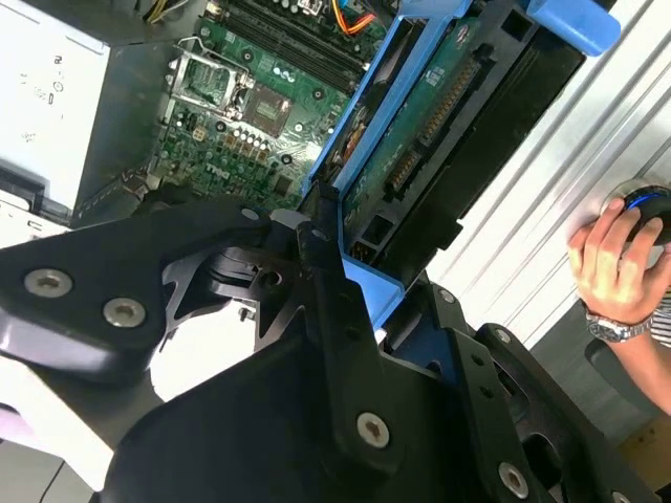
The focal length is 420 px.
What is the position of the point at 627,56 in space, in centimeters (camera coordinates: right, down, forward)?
(28.5, -18.7, 39.8)

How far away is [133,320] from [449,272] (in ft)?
1.612

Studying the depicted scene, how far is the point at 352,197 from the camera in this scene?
0.498ft

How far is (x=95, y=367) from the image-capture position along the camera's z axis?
0.212ft

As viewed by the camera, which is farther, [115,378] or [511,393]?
[511,393]

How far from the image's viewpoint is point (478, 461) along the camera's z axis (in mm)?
71

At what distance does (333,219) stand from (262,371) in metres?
0.076

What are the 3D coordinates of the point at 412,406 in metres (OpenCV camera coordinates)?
(0.016, 0.032, 0.084)

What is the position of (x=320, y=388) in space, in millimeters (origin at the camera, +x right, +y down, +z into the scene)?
(-2, 24, 72)

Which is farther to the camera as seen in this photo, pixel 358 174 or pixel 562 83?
pixel 358 174

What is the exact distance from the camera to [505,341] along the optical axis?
12.2 cm

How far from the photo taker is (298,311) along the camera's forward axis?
3.81 inches

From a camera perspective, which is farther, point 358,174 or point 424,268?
point 358,174

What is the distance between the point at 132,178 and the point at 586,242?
487 millimetres

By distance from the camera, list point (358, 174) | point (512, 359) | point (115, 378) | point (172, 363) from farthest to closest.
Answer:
1. point (172, 363)
2. point (358, 174)
3. point (512, 359)
4. point (115, 378)

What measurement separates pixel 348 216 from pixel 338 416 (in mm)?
91

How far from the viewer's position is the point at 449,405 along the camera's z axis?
0.287 ft

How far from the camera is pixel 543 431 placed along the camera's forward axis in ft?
0.330

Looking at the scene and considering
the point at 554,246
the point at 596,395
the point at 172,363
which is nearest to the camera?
the point at 554,246

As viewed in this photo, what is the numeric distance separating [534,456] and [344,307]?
60 millimetres

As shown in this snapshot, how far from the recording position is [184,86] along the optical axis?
404 millimetres

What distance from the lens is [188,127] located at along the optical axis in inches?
16.66

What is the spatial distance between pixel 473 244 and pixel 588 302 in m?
0.164
